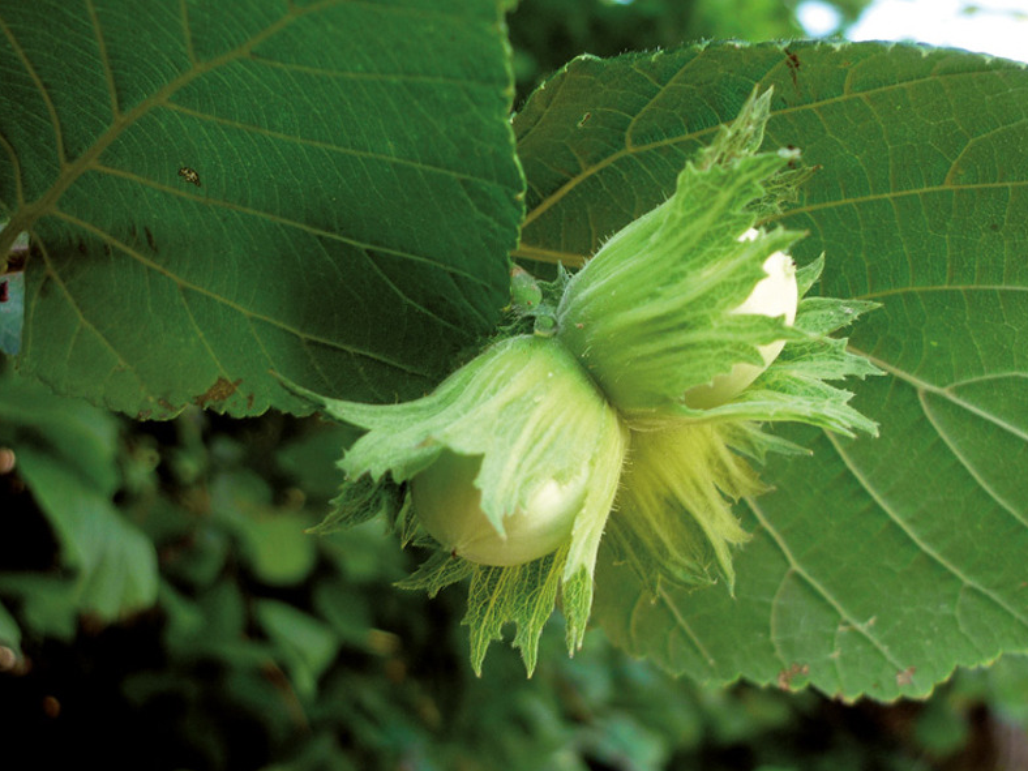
The pale green nut at pixel (x=755, y=303) is how far from the camera?
(1) 14.5 cm
(2) 30.9 cm
1
